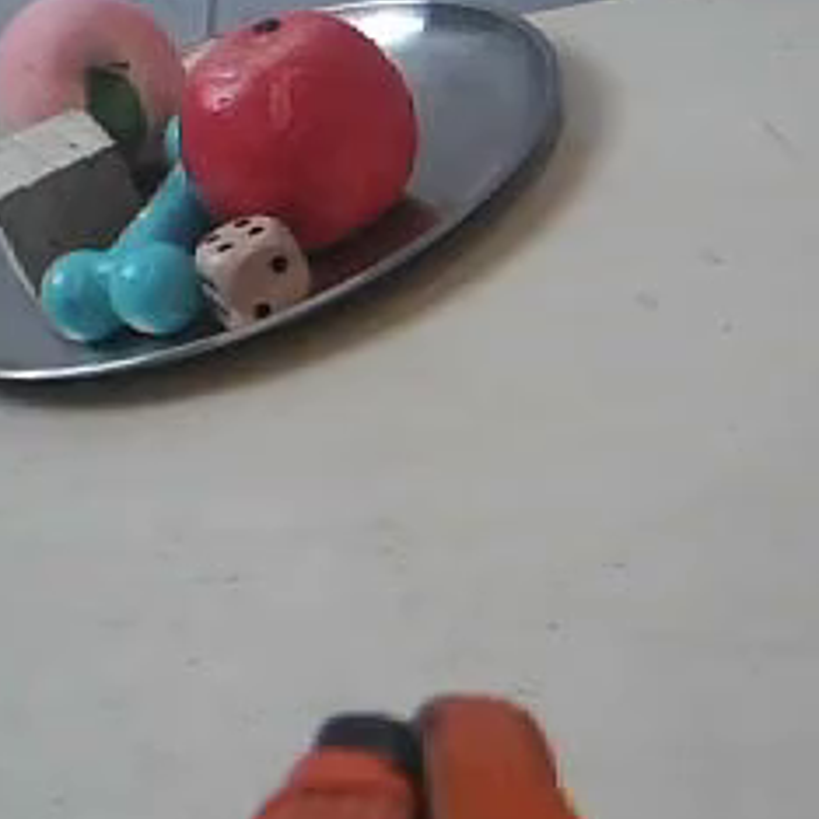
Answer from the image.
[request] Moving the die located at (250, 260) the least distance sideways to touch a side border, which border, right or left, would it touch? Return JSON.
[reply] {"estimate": "left"}
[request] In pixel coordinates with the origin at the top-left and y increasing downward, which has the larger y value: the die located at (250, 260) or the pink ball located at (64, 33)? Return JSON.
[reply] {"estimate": "the die"}
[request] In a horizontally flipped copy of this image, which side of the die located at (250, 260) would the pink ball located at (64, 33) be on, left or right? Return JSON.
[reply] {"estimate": "right"}
